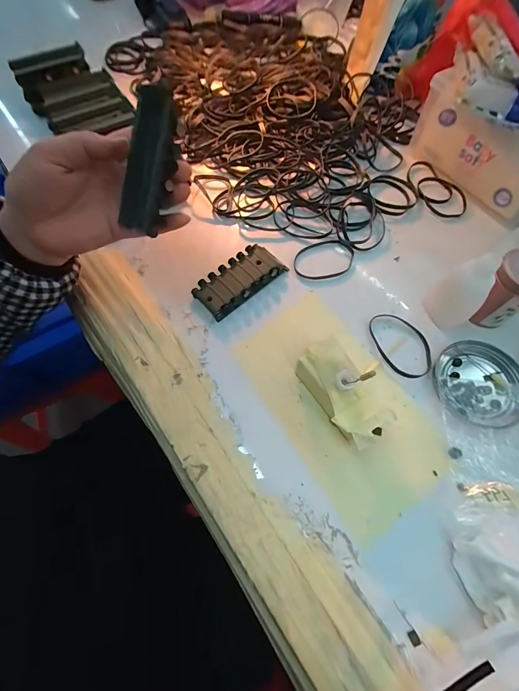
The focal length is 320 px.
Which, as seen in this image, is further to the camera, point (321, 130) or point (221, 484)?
point (321, 130)

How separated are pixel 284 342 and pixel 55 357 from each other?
480 millimetres

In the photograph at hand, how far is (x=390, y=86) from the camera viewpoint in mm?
427

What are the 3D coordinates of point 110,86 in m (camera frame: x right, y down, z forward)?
(-0.198, -0.346, 0.423)

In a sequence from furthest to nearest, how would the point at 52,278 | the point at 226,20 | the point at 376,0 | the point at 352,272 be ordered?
the point at 226,20 > the point at 376,0 > the point at 352,272 > the point at 52,278

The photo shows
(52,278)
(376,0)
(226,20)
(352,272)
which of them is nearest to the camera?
(52,278)

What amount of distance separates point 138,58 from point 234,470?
0.639 meters

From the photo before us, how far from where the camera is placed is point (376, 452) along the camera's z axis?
0.863 ft

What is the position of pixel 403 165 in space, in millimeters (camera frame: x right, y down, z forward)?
(186, -233, 409)

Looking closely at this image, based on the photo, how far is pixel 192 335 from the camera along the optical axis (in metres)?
0.310

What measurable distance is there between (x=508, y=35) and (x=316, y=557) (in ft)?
1.596

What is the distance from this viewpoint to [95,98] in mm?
427

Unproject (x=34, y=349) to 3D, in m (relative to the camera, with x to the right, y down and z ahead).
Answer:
(-0.321, 0.005, 0.452)

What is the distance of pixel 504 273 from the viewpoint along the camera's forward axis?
0.859 feet

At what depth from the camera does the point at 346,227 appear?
358 millimetres

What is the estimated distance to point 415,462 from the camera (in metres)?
0.258

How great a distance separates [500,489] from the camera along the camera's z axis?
0.241 m

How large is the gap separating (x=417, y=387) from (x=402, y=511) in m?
0.104

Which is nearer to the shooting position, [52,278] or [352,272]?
[52,278]

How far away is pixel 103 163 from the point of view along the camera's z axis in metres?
0.238

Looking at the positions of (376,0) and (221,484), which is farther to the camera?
(376,0)

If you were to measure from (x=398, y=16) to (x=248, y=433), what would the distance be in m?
0.497

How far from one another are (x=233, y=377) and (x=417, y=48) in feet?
1.531
